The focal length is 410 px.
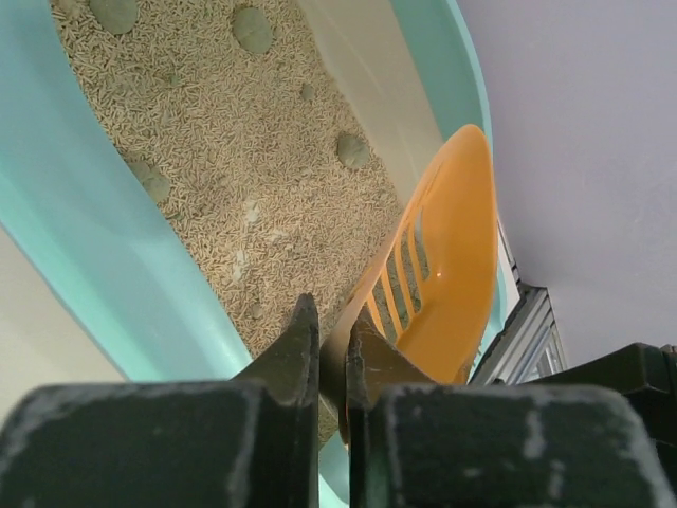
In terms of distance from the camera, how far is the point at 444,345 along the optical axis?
189 mm

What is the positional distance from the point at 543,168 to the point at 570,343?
36.3 cm

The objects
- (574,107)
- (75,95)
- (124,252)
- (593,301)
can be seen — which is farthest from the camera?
(593,301)

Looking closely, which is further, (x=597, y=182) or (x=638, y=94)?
(x=597, y=182)

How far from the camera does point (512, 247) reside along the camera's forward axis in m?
0.749

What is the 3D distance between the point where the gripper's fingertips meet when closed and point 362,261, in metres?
0.291

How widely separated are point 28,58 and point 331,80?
30.9 centimetres

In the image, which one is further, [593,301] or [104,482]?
[593,301]

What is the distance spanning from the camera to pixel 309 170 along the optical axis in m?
0.390

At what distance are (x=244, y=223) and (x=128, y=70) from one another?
0.459 ft

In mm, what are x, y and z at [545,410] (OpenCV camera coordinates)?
(16, 12, 33)

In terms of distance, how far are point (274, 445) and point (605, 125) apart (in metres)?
0.647

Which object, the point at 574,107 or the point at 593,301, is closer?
the point at 574,107

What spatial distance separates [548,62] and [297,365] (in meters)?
0.615

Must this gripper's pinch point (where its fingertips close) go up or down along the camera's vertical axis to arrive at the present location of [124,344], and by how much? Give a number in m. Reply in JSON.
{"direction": "down", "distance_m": 0.027}

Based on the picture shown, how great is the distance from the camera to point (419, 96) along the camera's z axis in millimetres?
379

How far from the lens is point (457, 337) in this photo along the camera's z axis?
191 mm

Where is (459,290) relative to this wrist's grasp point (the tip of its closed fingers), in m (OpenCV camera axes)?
(0.059, -0.001, 0.048)

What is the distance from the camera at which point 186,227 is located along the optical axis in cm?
31.2

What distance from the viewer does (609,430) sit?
0.103 ft

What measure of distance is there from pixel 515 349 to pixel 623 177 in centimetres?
30.8

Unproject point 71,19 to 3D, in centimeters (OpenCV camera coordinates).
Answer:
(-17.7, -15.4, 26.7)

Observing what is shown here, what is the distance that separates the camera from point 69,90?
0.464ft

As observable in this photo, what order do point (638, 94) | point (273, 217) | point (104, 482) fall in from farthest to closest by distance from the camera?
point (638, 94), point (273, 217), point (104, 482)

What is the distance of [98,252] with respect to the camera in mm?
172

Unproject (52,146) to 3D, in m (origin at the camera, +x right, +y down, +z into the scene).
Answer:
(-0.103, -0.039, 0.146)

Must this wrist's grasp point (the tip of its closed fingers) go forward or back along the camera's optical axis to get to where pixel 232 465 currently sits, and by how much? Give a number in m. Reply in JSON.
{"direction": "back", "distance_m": 0.109}
